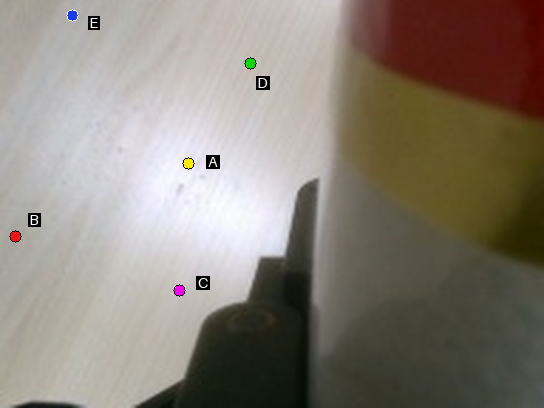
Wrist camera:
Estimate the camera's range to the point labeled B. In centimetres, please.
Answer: 26.8
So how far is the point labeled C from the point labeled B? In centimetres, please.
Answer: 17.3
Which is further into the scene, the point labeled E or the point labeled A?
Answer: point labeled A
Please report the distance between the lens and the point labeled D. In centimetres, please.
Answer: 39.7
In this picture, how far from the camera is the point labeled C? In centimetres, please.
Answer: 43.0
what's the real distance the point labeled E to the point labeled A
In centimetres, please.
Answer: 13.9
